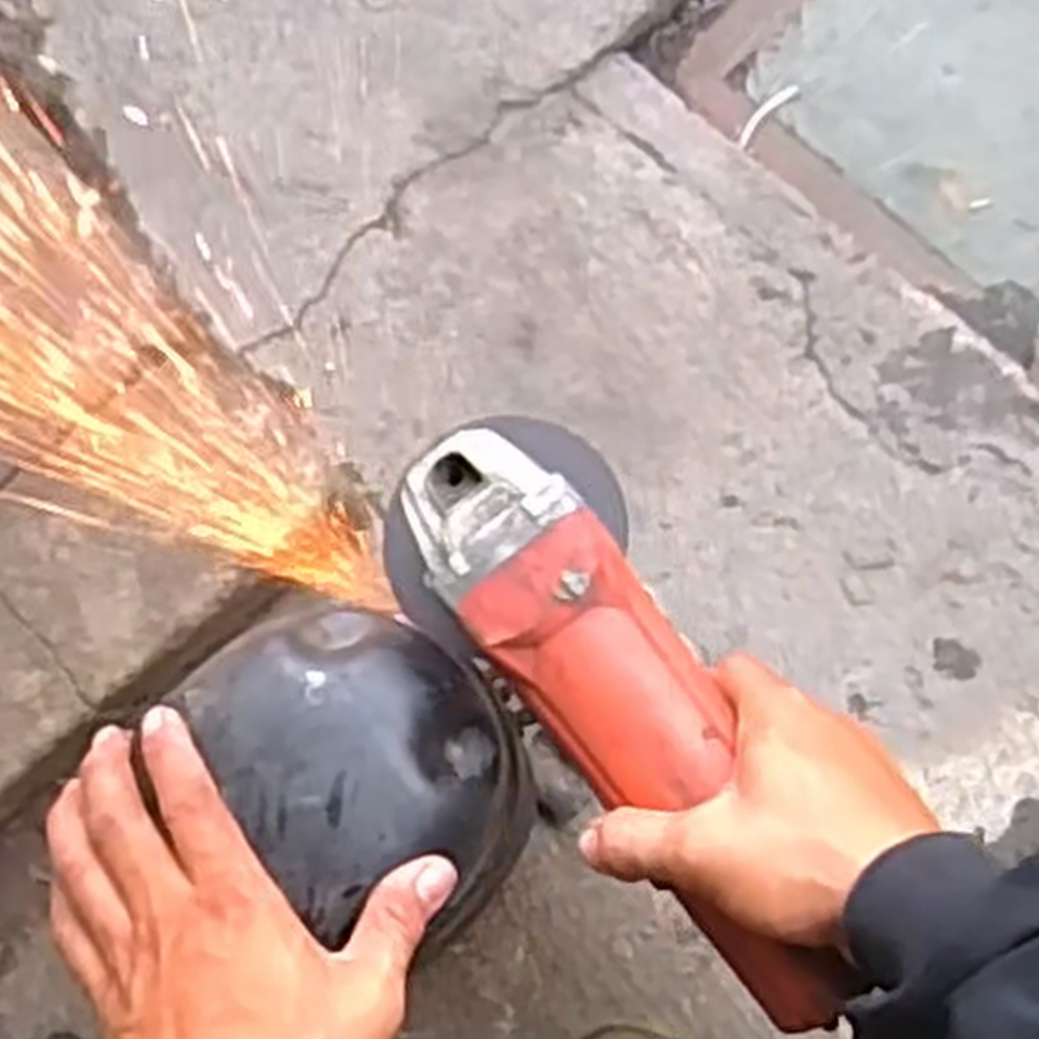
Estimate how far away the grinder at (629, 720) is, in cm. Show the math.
Edge pixels: (477, 421), (784, 1032)
True span ≈ 25.4 cm
Apparent span = √((784 − 477)² + (1032 − 421)²) = 684 px
Focal length ≈ 1430 px
Depth = focal length × true span ÷ apparent span = 1430 × 25.4 ÷ 684 = 53.1 cm
